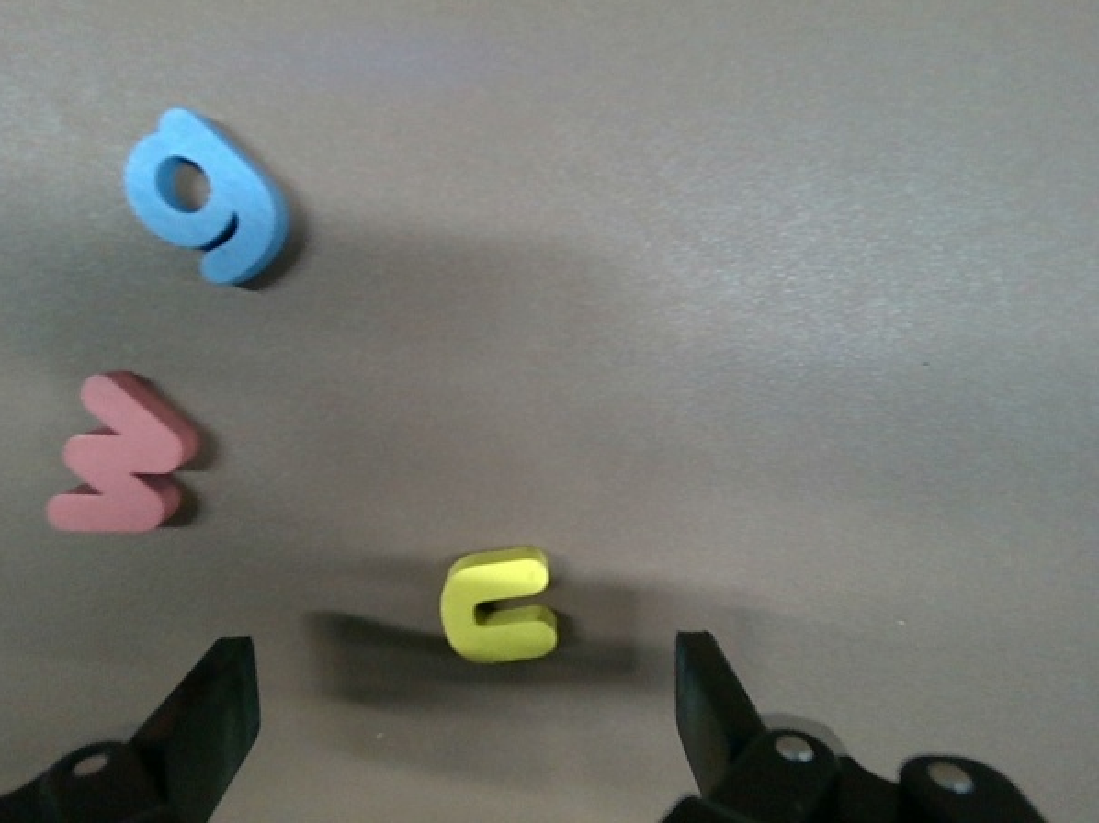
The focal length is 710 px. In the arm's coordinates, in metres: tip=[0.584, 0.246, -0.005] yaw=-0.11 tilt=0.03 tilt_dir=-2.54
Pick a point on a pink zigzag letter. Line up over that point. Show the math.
Pink zigzag letter: pixel (146, 441)
Spot straight below the gripper: (468, 643)
Error right in the picture ≈ -0.067 m
Error up in the picture ≈ 0.049 m
Picture right, in the arm's axes = (cos(yaw), sin(yaw)) = (cos(-0.11), sin(-0.11)) = (0.994, -0.110)
Picture up, in the arm's axes = (-sin(yaw), cos(yaw)) = (0.110, 0.994)
Move = error right × picture right + error up × picture up = -0.067 × (0.994, -0.110) + 0.049 × (0.110, 0.994) = (-0.061, 0.056) m
Target = tip + move = (0.584, 0.246) + (-0.061, 0.056) = (0.523, 0.302) m
Length of the move = √((-0.061)² + 0.056²) = 0.083 m
Lined up already (within 0.02 m)? 0.083 ≥ 0.02, so no
